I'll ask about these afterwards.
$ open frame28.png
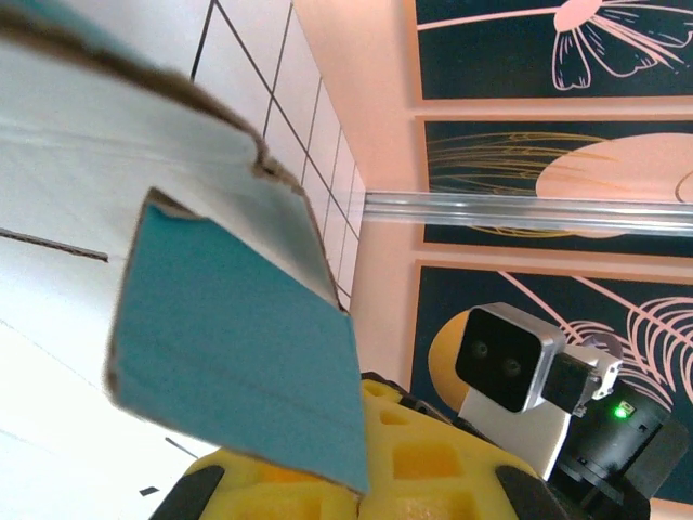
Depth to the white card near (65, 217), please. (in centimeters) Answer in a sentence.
In camera coordinates, the white card near (65, 217) has a depth of 18.0 cm.
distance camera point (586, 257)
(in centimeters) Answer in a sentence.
From where the picture was taken, point (586, 257) is about 70.2 cm away.
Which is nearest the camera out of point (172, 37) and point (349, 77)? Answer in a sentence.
Weighing point (172, 37) against point (349, 77) for camera distance, the nearer is point (172, 37).
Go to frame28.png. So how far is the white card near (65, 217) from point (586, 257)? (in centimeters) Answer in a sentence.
Between the white card near (65, 217) and point (586, 257), the distance is 73.5 cm.
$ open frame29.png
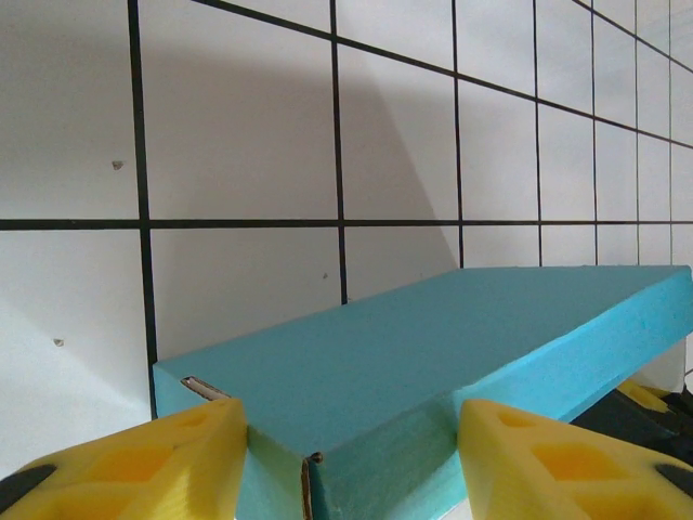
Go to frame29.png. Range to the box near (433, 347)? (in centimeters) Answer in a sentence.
Looking through the camera, the box near (433, 347) is about 13.6 cm away.
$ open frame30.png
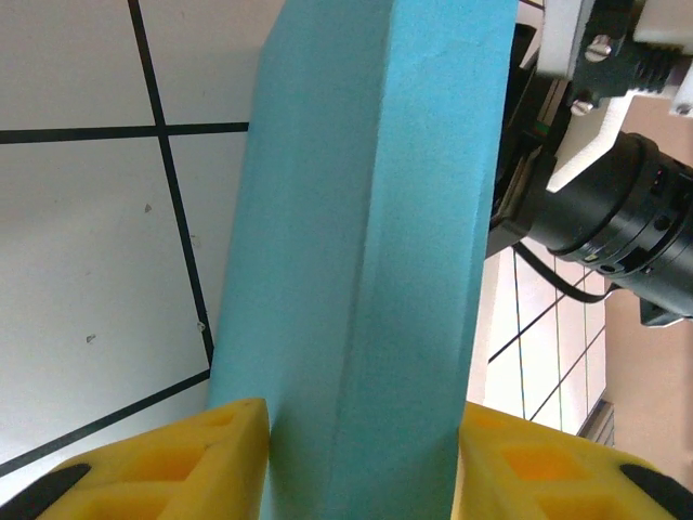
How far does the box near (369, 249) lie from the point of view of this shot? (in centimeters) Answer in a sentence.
Along the camera's viewing axis, the box near (369, 249) is 7.3 cm out.
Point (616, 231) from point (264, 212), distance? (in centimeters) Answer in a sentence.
The distance separating point (616, 231) and point (264, 212) is roughly 13.9 cm.
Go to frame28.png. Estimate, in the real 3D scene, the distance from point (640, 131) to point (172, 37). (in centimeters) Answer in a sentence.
Point (172, 37) lies at a distance from point (640, 131) of about 51.9 cm.
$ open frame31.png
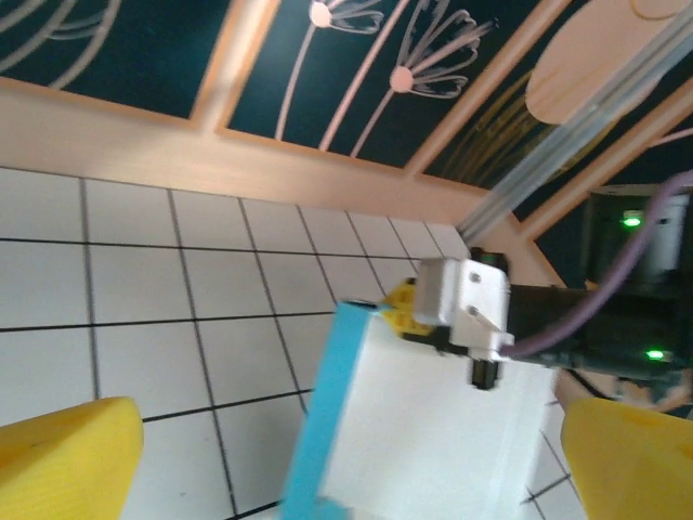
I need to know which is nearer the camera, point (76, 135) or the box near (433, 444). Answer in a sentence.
Point (76, 135) and the box near (433, 444) differ in depth, and the closer of them is the box near (433, 444).
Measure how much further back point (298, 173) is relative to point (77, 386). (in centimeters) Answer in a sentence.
The range offset of point (298, 173) beyond point (77, 386) is 25.7 cm.
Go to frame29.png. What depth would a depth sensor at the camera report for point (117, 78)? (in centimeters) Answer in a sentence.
As far as I can tell, point (117, 78) is 17.0 cm from the camera.
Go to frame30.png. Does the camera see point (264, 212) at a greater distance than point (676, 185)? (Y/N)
N.
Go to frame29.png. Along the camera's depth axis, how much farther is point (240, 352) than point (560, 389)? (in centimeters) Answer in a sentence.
The front-to-back separation from point (560, 389) back to point (240, 352) is 4.1 cm.
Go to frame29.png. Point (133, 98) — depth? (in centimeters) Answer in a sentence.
Relative to the camera, point (133, 98) sits at a depth of 17.4 cm.
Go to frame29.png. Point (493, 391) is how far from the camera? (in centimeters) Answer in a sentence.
As far as I can tell, point (493, 391) is 10.9 cm from the camera.
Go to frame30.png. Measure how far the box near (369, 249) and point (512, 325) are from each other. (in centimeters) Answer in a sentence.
The estimated distance from point (512, 325) to the box near (369, 249) is 36.3 cm.
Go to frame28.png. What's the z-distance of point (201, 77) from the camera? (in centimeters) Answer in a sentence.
Point (201, 77) has a depth from the camera of 26.6 cm.
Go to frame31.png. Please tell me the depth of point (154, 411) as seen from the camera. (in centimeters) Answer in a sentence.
The scene depth at point (154, 411) is 39.3 cm.
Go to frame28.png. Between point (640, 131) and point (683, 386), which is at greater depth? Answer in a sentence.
Looking at point (640, 131) and point (683, 386), the one further back is point (683, 386).
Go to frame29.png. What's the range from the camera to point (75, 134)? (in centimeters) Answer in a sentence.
The camera is separated from point (75, 134) by 16.2 cm.
